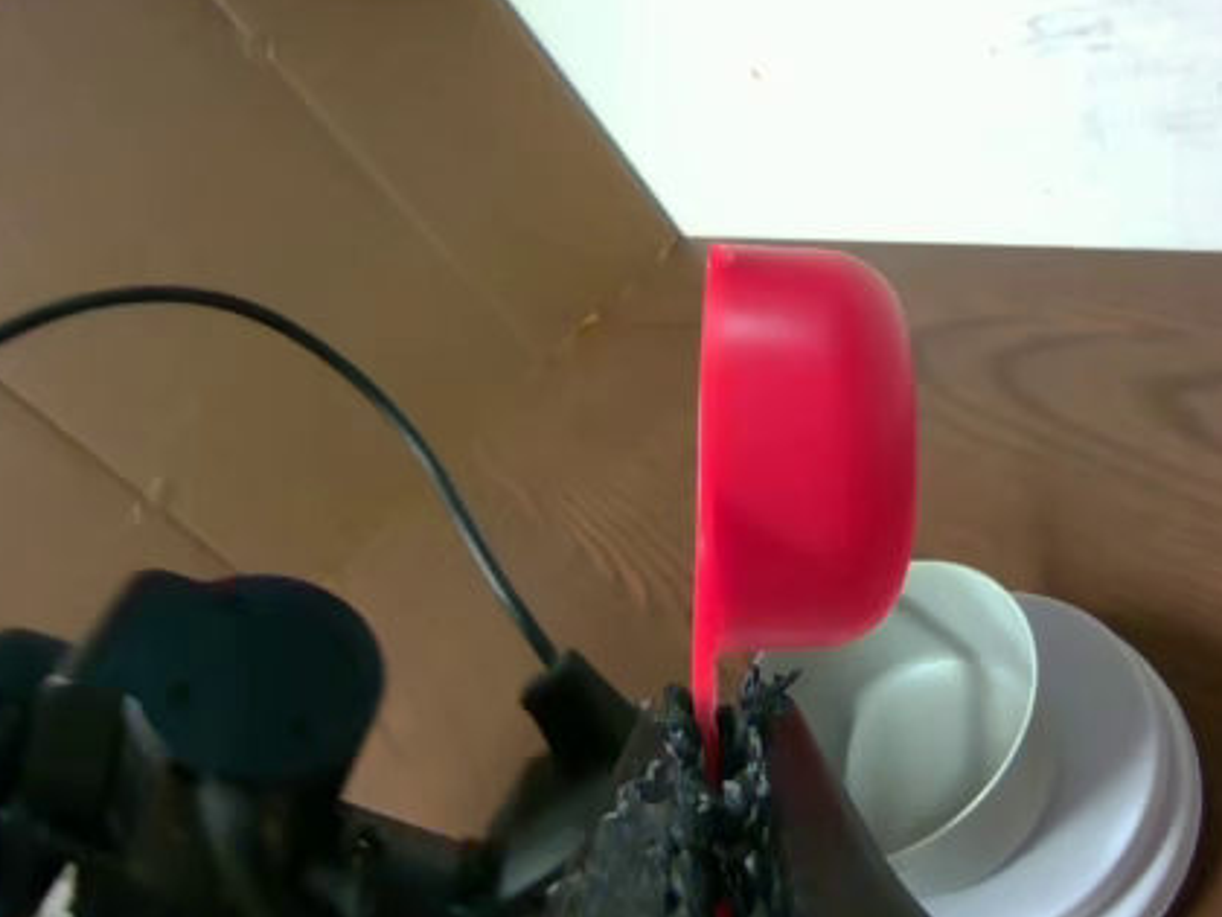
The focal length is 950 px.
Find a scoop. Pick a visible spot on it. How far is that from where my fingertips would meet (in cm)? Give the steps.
Where the fingertips would meet: pixel (689, 784), depth ~ 9.5 cm
Scoop: pixel (807, 374), depth ~ 9.1 cm
Forward = object depth - fingertip depth = 9.1 - 9.5 = -0.4 cm
Right of the fingertips ~ 1.1 cm
Down from the fingertips ~ -4.1 cm
Total distance = sqrt(forward**2 + right**2 + down**2) = sqrt((-0.4)**2 + 1.1**2 + (-4.1)**2) = 4.3 cm
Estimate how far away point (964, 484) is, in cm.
49.9
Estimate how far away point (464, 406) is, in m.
1.022
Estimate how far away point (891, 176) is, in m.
0.685
